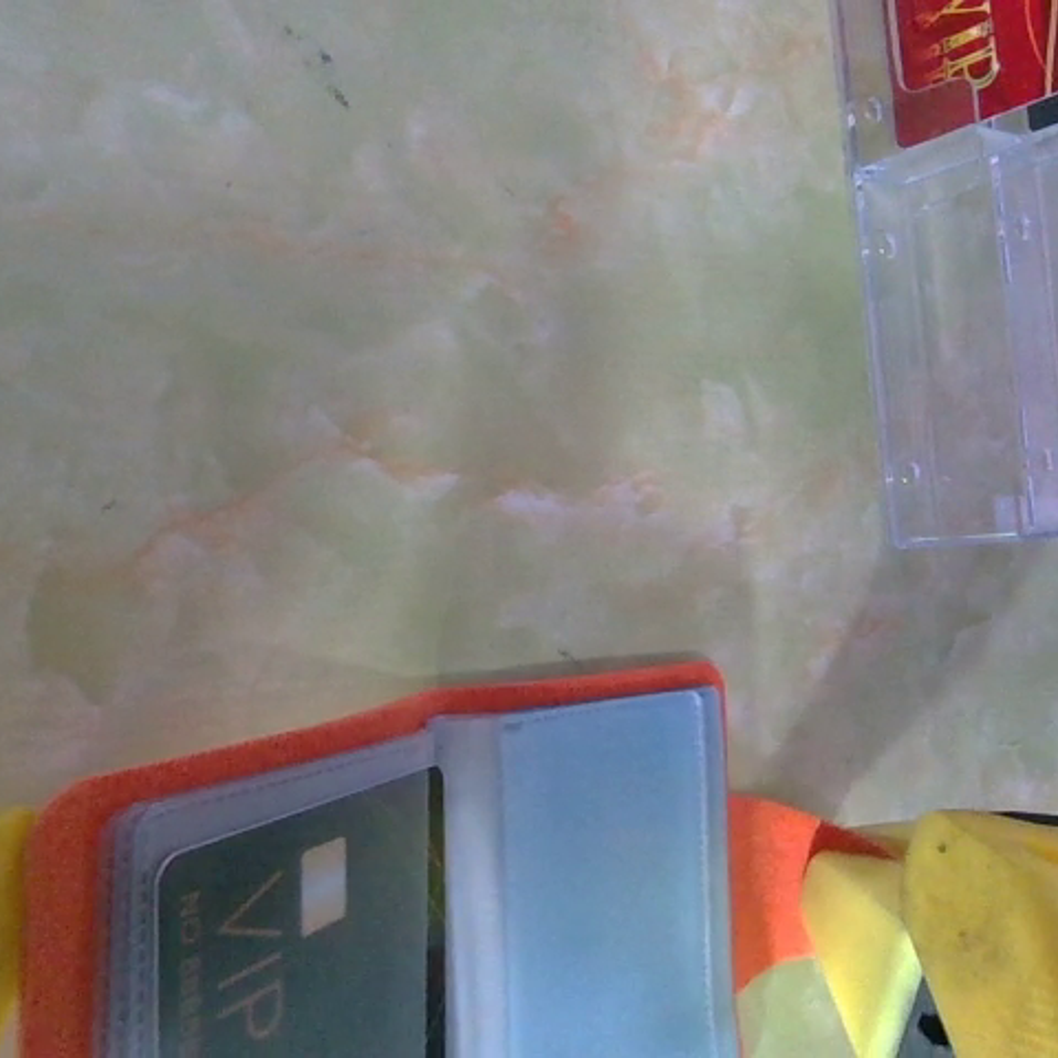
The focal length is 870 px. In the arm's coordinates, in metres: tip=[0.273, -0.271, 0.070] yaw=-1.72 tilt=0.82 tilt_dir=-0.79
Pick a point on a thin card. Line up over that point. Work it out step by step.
Thin card: at (298, 946)
Going straight down, the gripper lands at: (317, 749)
Error right in the picture: about -0.006 m
Error up in the picture: about -0.025 m
Picture right, in the arm's axes = (cos(yaw), sin(yaw)) = (cos(-1.72), sin(-1.72)) = (-0.149, -0.989)
Picture up, in the arm's axes = (-sin(yaw), cos(yaw)) = (0.989, -0.149)
Move = error right * picture right + error up * picture up = -0.006 * (-0.149, -0.989) + (-0.025) * (0.989, -0.149) = (-0.024, 0.010) m
Goal = tip + move = (0.273, -0.271) + (-0.024, 0.010) = (0.249, -0.261) m
Length of the move = sqrt((-0.024)^2 + 0.010^2) = 0.026 m
Already lined up (within 0.02 m)? 0.026 >= 0.02, so no
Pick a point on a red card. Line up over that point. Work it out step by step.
Red card: at (970, 60)
Going straight down, the gripper lands at: (317, 749)
Error right in the picture: about 0.166 m
Error up in the picture: about 0.166 m
Picture right, in the arm's axes = (cos(yaw), sin(yaw)) = (cos(-1.72), sin(-1.72)) = (-0.149, -0.989)
Picture up, in the arm's axes = (-sin(yaw), cos(yaw)) = (0.989, -0.149)
Move = error right * picture right + error up * picture up = 0.166 * (-0.149, -0.989) + 0.166 * (0.989, -0.149) = (0.139, -0.189) m
Goal = tip + move = (0.273, -0.271) + (0.139, -0.189) = (0.412, -0.460) m
Length of the move = sqrt(0.139^2 + (-0.189)^2) = 0.235 m
Already lined up (within 0.02 m)? 0.235 >= 0.02, so no
